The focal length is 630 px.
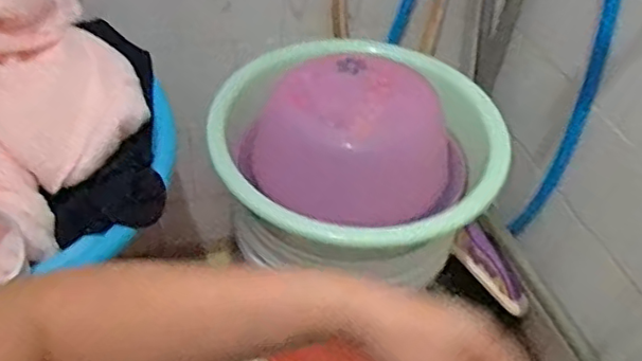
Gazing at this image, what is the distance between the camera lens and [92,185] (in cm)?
62.3

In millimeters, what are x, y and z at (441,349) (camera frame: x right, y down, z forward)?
(71, 102, 379)

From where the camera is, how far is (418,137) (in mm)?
745

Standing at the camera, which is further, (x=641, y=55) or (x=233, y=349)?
(x=641, y=55)

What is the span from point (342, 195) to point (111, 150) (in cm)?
27.4

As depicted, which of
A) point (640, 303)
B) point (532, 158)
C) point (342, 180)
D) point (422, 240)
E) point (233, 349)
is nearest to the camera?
point (233, 349)

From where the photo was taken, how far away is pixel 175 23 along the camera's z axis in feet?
2.882

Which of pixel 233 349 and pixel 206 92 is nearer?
pixel 233 349

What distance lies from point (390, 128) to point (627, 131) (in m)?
0.309

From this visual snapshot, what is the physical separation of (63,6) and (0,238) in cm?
31.1

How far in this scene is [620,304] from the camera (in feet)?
2.887

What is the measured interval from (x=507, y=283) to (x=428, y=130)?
42.9 centimetres

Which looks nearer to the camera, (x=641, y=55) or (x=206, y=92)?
(x=641, y=55)

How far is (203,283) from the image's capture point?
1.254 ft

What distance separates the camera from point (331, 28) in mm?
945

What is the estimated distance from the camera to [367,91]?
0.739m

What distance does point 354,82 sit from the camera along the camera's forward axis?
0.748 meters

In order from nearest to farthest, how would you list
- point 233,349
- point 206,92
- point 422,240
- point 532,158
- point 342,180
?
1. point 233,349
2. point 422,240
3. point 342,180
4. point 206,92
5. point 532,158

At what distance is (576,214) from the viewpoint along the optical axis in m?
0.928

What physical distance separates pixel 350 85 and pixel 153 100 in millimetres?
226

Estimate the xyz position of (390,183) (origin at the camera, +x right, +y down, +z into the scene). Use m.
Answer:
(0.080, 0.005, 0.762)

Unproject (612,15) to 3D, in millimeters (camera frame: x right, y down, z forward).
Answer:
(346, -196, 811)

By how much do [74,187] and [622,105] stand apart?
0.659 meters
